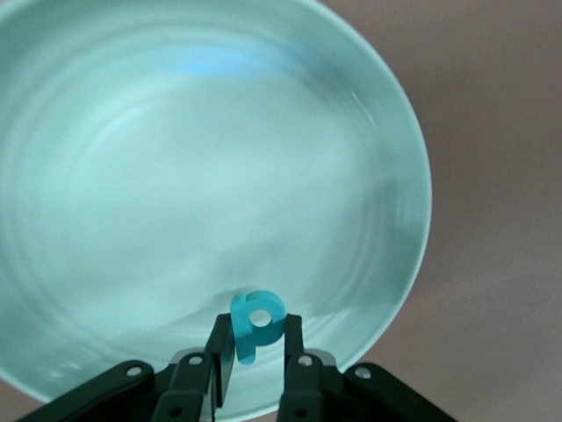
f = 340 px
Operator: Please determine whether point (177,389) is closer to the camera than point (237,38). Answer yes or no.
Robot: yes
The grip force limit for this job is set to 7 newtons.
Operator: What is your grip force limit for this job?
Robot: Your grip force limit is 7 newtons.
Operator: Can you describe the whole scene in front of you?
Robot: You are looking at a round, pale green-blue dish that fills most of the view and rests on a plain brownish surface. Your two black gripper fingers reach in from the bottom edge with a small teal letter-shaped piece between their tips.
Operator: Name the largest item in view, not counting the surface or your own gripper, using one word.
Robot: Plate
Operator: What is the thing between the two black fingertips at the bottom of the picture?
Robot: A teal letter P
Operator: From the viewpoint of this shot, is the green plate at (105,176) under 0.061 m away? Answer yes or no.
Robot: no
